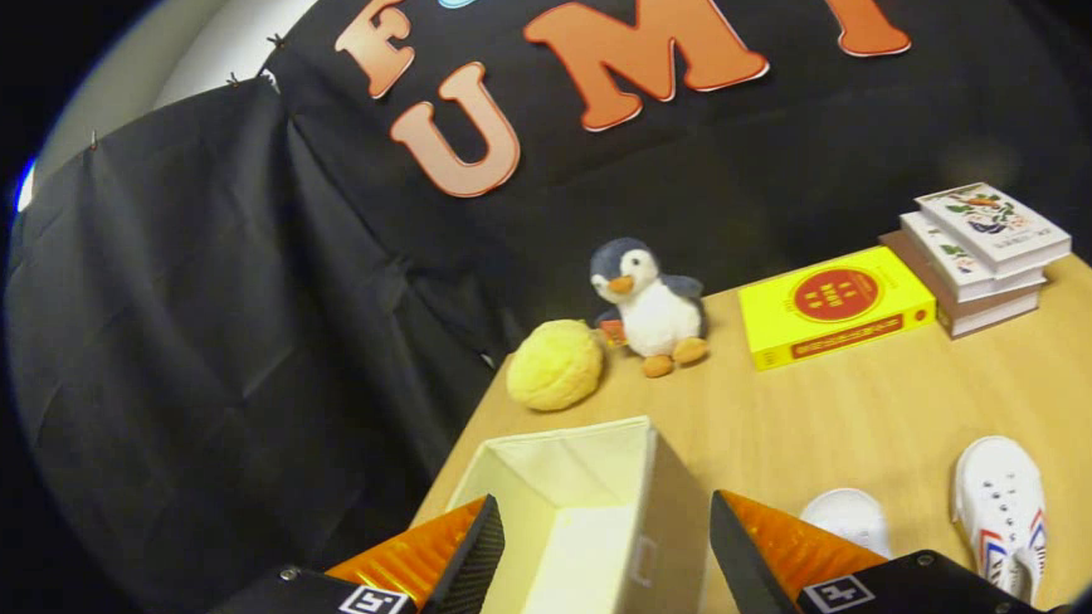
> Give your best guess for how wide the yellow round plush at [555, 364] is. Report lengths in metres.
0.157 m
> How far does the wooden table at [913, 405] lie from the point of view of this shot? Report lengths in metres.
0.345 m
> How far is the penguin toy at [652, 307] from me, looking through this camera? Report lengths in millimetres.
596 mm
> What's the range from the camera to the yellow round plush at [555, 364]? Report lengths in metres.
0.619 m
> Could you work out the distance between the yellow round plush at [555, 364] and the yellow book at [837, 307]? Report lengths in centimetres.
41.8 cm
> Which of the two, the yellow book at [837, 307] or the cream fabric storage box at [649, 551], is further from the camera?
The yellow book
